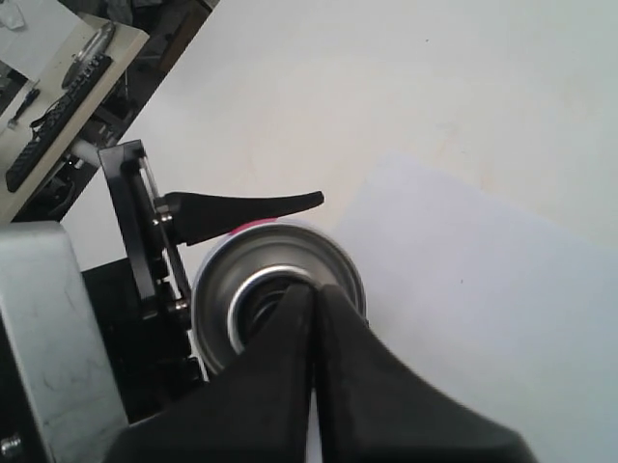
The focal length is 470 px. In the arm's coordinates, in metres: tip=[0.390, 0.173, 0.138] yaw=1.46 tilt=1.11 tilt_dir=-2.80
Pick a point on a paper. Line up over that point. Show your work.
Paper: at (494, 303)
Going straight down, the gripper lands at: (529, 430)
Offset right in the image: about -0.003 m
Offset up in the image: about 0.064 m
Image right, in the arm's axes = (cos(yaw), sin(yaw)) = (cos(1.46), sin(1.46)) = (0.111, 0.994)
Image up, in the arm's axes = (-sin(yaw), cos(yaw)) = (-0.994, 0.111)
Move = offset right * image right + offset up * image up = -0.003 * (0.111, 0.994) + 0.064 * (-0.994, 0.111) = (-0.064, 0.004) m
New position = tip + move = (0.390, 0.173) + (-0.064, 0.004) = (0.326, 0.177) m
Length of the move = sqrt((-0.064)^2 + 0.004^2) = 0.064 m
Lined up already (within 0.02 m)? 0.064 >= 0.02, so no
